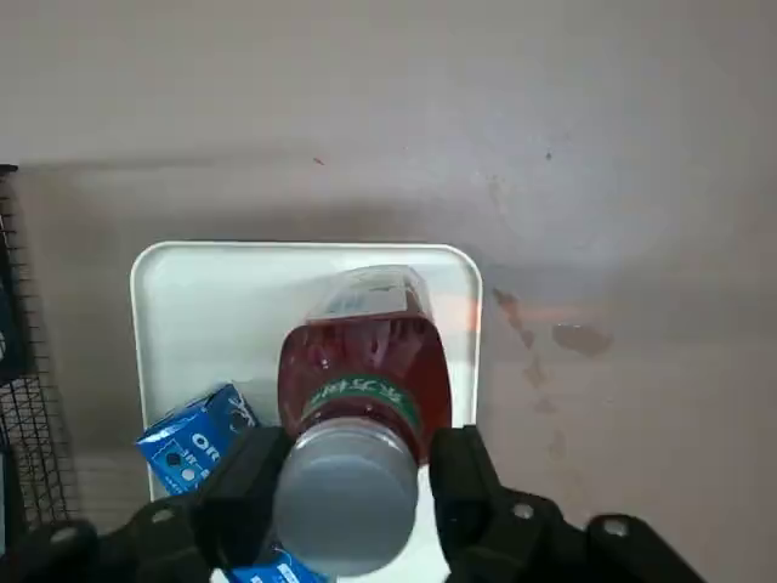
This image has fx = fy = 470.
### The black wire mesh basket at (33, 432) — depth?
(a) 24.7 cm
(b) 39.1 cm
(b) 39.1 cm

